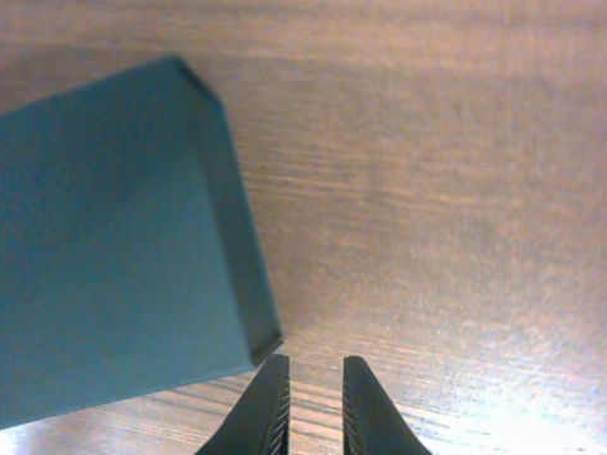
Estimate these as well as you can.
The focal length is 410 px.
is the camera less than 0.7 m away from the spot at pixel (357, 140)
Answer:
Yes
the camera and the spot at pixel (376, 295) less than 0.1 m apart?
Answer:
No
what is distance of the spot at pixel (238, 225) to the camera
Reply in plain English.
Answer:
About 0.270 m.
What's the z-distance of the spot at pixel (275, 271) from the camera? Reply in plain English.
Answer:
It's roughly 0.303 m from the lens.
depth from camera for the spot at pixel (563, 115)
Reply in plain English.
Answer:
Its depth is about 0.281 m.
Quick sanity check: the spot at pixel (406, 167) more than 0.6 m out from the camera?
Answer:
No
